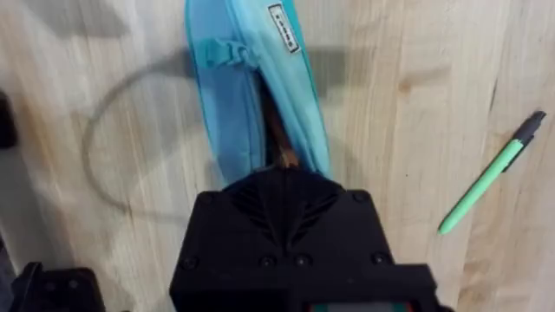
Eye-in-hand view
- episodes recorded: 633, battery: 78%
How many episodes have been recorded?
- 633 episodes
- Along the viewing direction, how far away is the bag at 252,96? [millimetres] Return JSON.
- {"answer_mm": 204}
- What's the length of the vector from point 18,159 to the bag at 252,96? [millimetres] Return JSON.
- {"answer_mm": 213}
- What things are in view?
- A light blue pouch, a green and dark grey pen, a black gripper and a wooden surface are in view.
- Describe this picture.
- A black gripper reaches over a light wooden surface toward a light blue fabric pouch, with a pen lying off to the right.
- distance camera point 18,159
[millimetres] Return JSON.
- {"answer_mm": 263}
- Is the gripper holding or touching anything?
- It is right at the blue pouch's opening and seems to be touching something brown there, but its grip is hidden from view.
